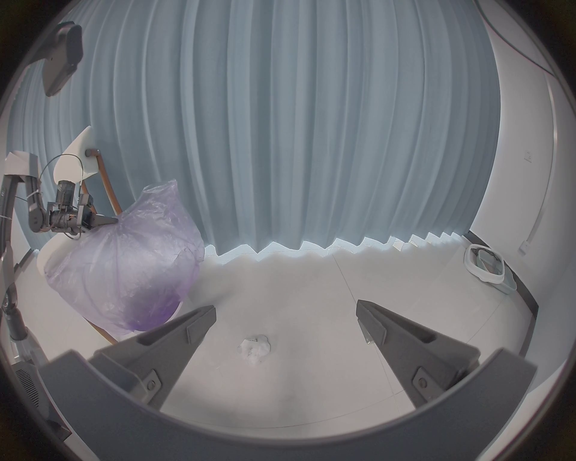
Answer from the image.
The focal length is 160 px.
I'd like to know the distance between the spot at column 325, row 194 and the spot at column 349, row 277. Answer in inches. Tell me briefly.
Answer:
Close to 16 inches.
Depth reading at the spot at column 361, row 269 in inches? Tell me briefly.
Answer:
That's 30 inches.
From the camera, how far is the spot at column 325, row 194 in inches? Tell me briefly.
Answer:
Close to 28 inches.
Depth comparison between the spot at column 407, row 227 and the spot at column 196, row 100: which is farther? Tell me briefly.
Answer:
The spot at column 407, row 227 is further away.
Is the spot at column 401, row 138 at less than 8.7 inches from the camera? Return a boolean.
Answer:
False
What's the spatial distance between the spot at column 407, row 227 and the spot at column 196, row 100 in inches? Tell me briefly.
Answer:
Roughly 46 inches.
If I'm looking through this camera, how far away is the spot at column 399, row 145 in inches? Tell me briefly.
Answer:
Somewhere near 21 inches.
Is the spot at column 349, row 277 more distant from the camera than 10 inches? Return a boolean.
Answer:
True
